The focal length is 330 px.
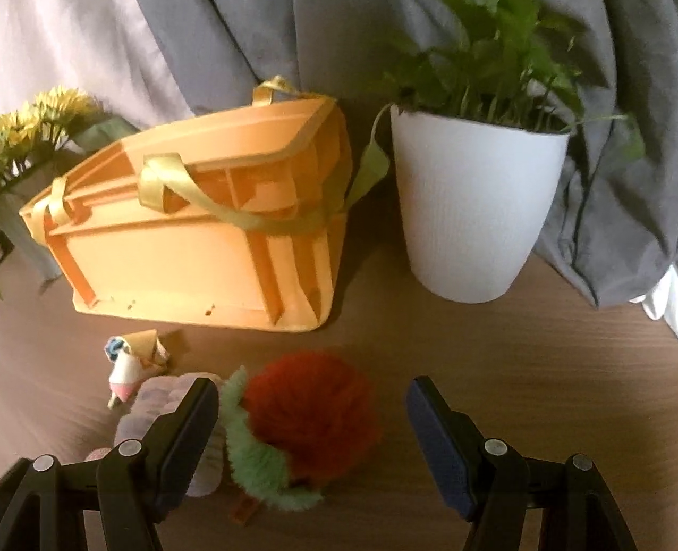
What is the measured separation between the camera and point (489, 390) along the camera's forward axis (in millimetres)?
202

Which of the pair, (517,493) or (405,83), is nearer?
(517,493)

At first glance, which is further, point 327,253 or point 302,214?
point 327,253

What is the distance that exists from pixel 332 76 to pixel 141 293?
0.279 m

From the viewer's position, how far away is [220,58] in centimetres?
29.5

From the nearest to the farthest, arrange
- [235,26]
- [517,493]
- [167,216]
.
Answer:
[517,493]
[167,216]
[235,26]

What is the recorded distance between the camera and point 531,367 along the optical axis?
0.211 m

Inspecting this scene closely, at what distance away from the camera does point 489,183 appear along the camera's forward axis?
18.3 cm

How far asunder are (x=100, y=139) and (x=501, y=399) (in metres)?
0.516

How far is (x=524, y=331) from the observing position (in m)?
0.238

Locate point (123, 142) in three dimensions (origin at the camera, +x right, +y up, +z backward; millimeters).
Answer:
(-271, 176, -327)

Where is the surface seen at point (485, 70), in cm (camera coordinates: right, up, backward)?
(10.0, 13.7, -17.1)

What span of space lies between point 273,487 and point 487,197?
0.203 metres

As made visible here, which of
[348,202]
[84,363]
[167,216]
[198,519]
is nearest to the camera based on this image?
[198,519]

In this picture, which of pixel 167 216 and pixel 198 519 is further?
pixel 167 216

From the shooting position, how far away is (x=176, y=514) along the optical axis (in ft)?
0.465

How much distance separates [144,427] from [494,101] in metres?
0.299

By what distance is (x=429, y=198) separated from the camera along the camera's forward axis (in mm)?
216

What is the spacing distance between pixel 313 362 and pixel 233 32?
1.156ft

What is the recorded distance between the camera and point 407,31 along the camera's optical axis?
265mm

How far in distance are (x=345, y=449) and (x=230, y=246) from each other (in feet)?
0.483

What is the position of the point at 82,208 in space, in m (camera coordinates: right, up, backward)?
(-0.195, 0.055, -0.190)

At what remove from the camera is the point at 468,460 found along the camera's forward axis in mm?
68
